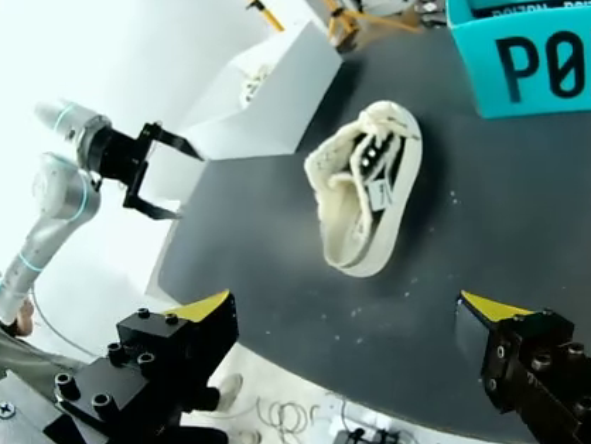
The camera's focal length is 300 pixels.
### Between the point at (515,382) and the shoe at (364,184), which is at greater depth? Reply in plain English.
The shoe at (364,184), I'd say.

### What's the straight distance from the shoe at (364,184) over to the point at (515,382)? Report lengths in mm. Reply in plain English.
~285 mm

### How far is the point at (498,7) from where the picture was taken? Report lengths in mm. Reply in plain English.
Estimated at 348 mm.

